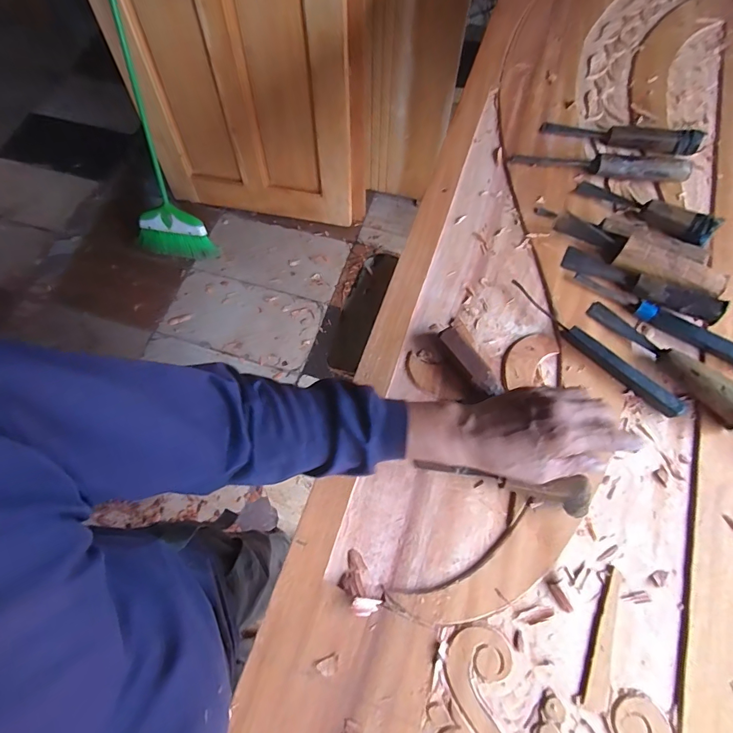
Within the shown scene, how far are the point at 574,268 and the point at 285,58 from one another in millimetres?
1213

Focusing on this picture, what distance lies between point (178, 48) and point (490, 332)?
55.65 inches

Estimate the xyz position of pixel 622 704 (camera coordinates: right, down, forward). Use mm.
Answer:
(242, 320, 387)

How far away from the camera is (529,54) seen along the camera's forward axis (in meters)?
0.703

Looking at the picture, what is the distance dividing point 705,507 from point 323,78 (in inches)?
57.48

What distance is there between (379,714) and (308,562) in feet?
0.491

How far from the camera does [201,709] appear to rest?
32.4 centimetres

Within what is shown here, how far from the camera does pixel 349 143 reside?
1.456 m

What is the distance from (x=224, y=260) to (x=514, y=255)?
52.96 inches

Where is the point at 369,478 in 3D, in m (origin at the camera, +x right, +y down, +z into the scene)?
(0.004, 0.128, 0.466)

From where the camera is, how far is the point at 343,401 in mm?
389

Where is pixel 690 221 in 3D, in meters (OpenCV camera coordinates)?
(0.432, -0.193, 0.544)

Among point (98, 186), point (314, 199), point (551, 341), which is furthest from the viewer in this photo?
point (98, 186)

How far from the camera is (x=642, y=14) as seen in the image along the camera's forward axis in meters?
0.740

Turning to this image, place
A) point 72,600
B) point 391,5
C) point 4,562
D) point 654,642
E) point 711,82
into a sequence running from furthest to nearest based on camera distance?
point 391,5 → point 711,82 → point 654,642 → point 72,600 → point 4,562

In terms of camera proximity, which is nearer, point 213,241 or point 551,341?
point 551,341

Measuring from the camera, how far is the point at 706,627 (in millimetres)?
403

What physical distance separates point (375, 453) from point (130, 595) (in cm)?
22.8

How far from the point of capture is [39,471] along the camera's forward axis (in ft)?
0.636

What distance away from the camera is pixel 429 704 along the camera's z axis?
39.0cm

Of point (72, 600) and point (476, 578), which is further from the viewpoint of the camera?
point (476, 578)

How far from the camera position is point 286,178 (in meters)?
1.582

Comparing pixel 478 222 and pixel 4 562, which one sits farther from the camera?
pixel 478 222
